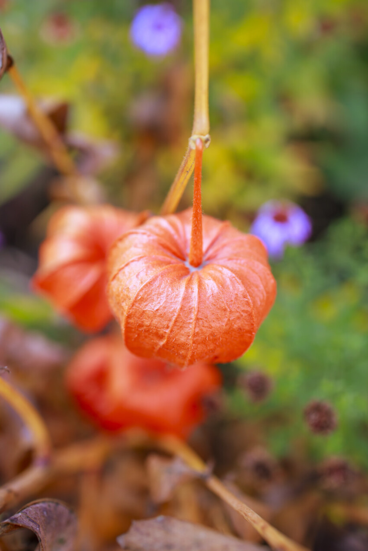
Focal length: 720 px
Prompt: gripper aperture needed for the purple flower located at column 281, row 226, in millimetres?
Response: 27 mm.

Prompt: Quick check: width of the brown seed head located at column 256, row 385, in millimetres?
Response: 13 mm.

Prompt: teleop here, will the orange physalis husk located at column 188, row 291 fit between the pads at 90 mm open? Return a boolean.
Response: True

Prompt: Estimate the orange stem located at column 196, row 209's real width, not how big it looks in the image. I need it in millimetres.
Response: 2 mm.

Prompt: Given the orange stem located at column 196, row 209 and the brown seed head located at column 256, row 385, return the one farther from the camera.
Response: The brown seed head.

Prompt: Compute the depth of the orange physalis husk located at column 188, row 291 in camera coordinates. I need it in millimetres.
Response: 186 mm.

